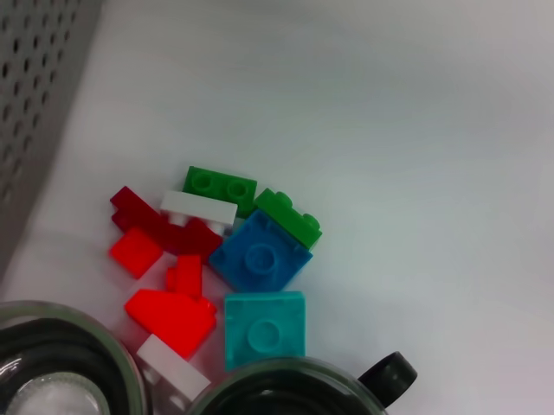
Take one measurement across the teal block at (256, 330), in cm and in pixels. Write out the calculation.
Real size ~ 3.2 cm
Edge pixels: (224, 332), (305, 328)
Apparent size = sqrt((305 - 224)**2 + (332 - 328)**2) = 81 px
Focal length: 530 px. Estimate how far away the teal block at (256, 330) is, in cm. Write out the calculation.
Depth = focal length * real size / apparent size = 530 * 3.2 / 81 = 20.9 cm
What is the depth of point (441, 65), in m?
0.28
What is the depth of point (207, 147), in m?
0.25
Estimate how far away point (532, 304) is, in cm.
23.4
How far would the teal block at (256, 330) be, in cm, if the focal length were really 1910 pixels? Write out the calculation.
Depth = focal length * real size / apparent size = 1910 * 3.2 / 81 = 75.5 cm
